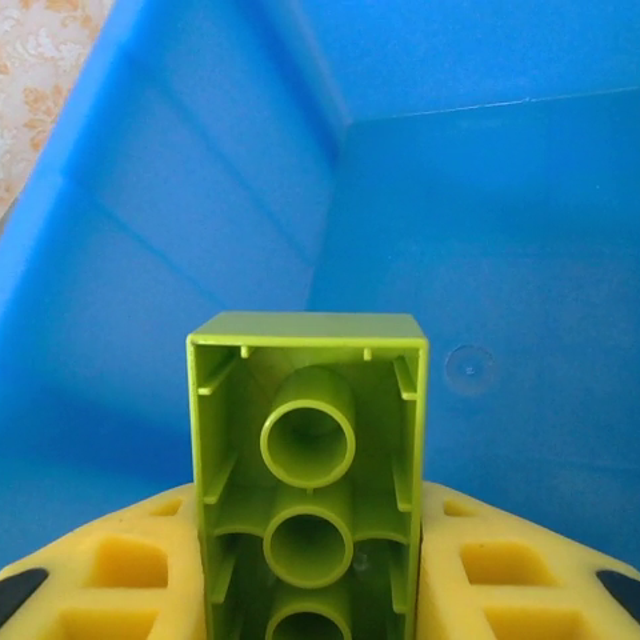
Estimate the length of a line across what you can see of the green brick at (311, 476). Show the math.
Real size ~ 3.2 cm
Edges: (195, 476), (420, 476)
Size in pixels = 420 - 195 = 225 px
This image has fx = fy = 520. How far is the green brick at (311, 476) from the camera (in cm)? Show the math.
Depth = focal length * real size / size in pixels = 520 * 3.2 / 225 = 7.4 cm
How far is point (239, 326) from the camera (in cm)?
8.0
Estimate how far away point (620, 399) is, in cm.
14.7
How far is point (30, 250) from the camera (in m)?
0.098
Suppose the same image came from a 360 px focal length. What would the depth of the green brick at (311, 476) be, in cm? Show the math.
Depth = focal length * real size / size in pixels = 360 * 3.2 / 225 = 5.1 cm
